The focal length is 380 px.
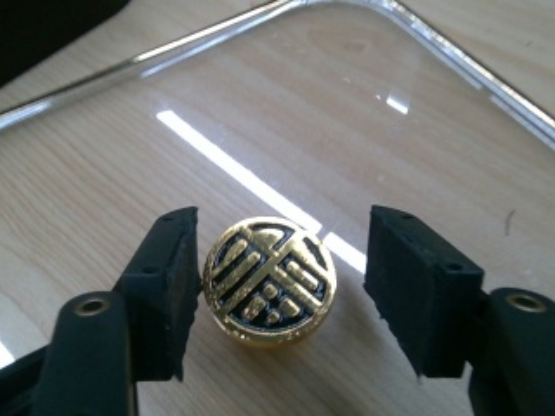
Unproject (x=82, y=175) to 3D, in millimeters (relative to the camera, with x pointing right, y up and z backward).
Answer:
(-77, 13, -143)

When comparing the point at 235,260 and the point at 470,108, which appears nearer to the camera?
the point at 235,260

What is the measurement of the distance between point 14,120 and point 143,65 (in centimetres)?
6.2

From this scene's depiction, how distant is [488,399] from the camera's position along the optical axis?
0.213ft

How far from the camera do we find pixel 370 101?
16.0 cm

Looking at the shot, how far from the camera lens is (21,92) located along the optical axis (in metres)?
0.166

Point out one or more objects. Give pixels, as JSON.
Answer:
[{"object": "clear glass lid", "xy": [441, 52]}]

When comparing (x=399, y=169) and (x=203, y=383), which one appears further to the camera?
(x=399, y=169)

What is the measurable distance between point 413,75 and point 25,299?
17.4 cm

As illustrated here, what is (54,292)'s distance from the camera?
119mm

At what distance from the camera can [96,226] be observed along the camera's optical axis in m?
0.131

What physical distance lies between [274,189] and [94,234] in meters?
0.067

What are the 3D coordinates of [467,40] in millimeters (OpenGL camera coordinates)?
(87, 77, -178)

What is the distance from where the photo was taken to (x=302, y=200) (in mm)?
137

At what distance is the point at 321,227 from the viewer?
0.131m

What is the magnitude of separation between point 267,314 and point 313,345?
0.030 meters

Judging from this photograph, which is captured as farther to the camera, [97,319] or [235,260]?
[235,260]

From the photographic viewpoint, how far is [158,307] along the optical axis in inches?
2.56
